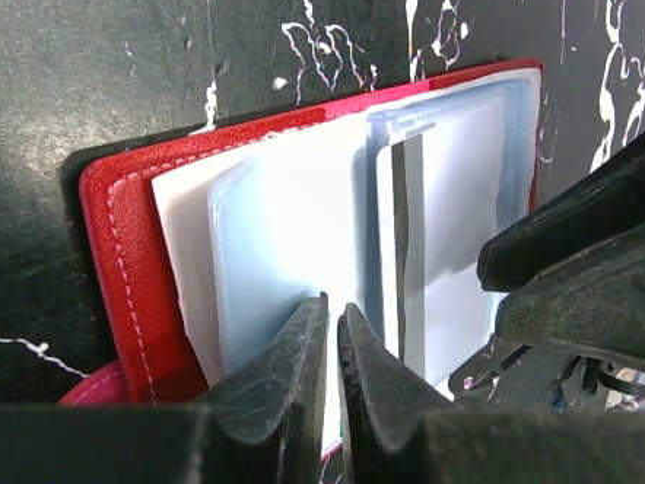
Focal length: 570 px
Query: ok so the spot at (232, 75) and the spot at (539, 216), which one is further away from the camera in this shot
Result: the spot at (539, 216)
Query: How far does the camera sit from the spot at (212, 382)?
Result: 5.1 inches
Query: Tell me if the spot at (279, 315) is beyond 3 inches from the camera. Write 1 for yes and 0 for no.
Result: 1
